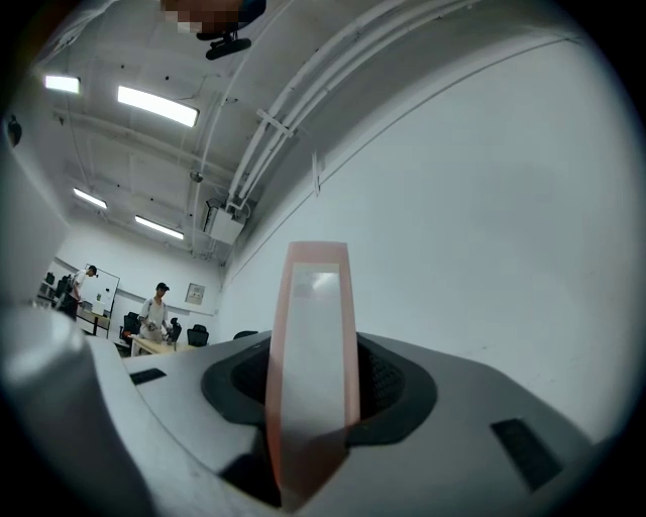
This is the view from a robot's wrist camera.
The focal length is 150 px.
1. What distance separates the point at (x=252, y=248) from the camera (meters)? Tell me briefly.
Roughly 2.10 m from the viewpoint.
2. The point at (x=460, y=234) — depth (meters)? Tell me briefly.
It's 0.34 m away.
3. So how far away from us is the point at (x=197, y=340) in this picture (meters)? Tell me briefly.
It's 2.60 m away.
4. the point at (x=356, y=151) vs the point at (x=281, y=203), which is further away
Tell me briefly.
The point at (x=281, y=203) is the farther one.
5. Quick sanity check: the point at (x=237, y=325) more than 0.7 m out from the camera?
Yes.
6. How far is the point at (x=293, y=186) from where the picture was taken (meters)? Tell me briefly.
The camera is 1.66 m from the point at (x=293, y=186).
